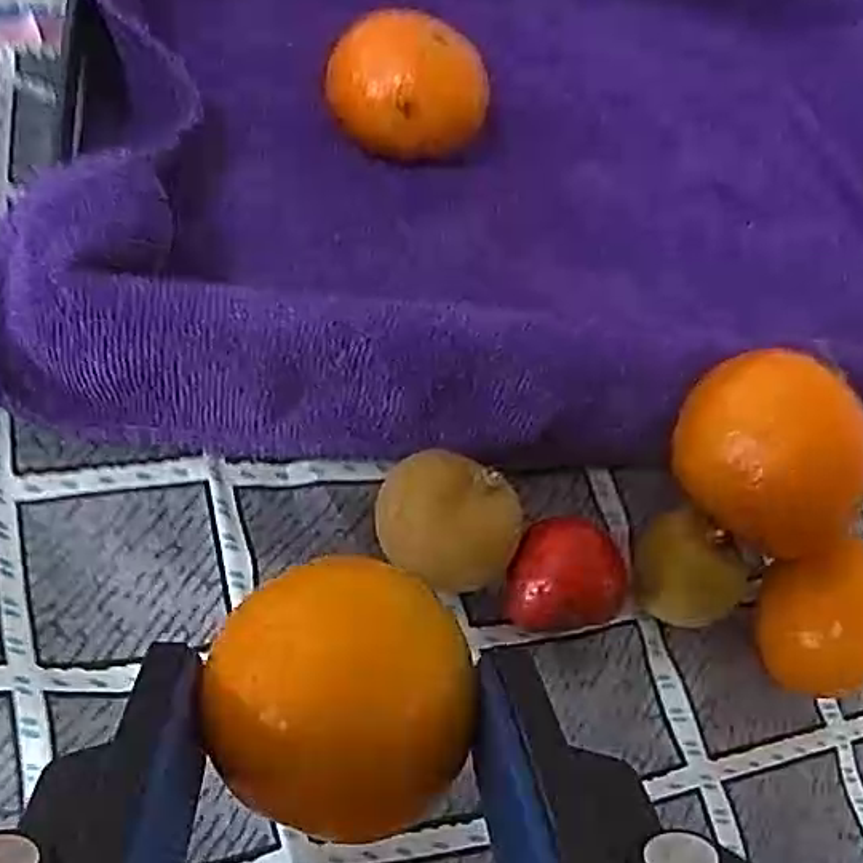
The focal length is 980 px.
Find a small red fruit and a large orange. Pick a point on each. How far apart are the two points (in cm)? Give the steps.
Small red fruit: at (564, 574), depth ≈ 17.7 cm
Large orange: at (777, 449), depth ≈ 16.9 cm
Gap in the image plane ≈ 4.6 cm
Depth gap = 17.7 − 16.9 = 0.8 cm
Straight-line distance = √(gap in the image plane² + depth gap²) = √(4.6² + 0.8²) = 4.7 cm
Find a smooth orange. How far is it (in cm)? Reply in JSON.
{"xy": [338, 700], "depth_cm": 10.5}
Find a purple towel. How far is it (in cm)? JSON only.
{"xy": [611, 221], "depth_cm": 25.8}
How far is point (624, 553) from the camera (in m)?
0.202
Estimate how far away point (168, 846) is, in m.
0.092
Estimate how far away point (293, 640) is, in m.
0.108
